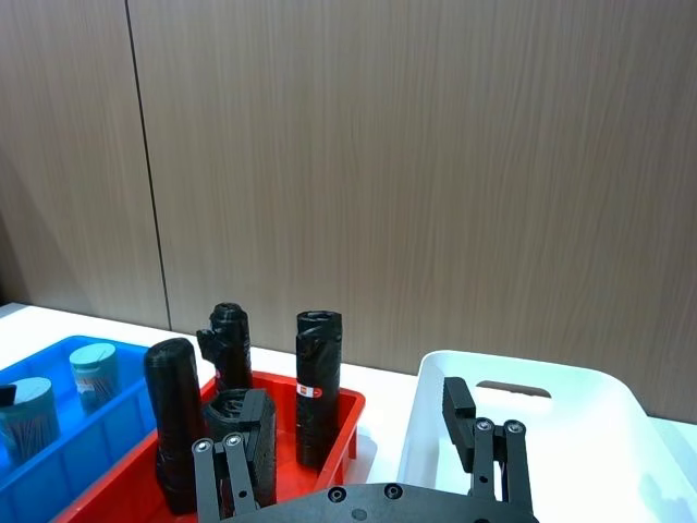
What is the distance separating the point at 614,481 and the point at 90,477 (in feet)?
1.65

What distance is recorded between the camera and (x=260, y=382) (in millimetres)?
490

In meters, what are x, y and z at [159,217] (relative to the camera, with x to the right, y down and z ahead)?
(-0.299, -0.072, 0.685)

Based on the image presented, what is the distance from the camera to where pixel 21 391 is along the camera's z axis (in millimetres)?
434

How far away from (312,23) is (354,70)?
0.257 feet

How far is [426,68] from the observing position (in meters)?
0.50

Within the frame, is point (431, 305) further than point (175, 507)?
Yes

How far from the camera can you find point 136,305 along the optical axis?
75.4 cm

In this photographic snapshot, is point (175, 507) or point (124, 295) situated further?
point (124, 295)

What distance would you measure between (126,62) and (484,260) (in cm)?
57.7

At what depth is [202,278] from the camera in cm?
69.4

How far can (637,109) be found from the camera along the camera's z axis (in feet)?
1.47

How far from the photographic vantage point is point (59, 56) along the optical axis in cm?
64.8

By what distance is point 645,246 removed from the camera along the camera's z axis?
1.589 feet

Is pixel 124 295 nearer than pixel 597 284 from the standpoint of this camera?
No

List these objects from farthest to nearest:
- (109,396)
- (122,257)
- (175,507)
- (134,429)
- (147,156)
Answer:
(122,257), (147,156), (109,396), (134,429), (175,507)

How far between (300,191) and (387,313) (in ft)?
0.69

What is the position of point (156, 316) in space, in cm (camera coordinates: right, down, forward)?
(-33.3, 9.5, 74.9)

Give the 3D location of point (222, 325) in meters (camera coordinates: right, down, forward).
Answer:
(-0.127, 0.065, 0.440)

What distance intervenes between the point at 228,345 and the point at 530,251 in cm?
37.2

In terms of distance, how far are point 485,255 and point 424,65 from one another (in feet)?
0.79

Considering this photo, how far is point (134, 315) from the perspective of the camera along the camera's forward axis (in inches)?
30.05

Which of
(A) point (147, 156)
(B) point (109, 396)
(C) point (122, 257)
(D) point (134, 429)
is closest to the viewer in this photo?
(D) point (134, 429)
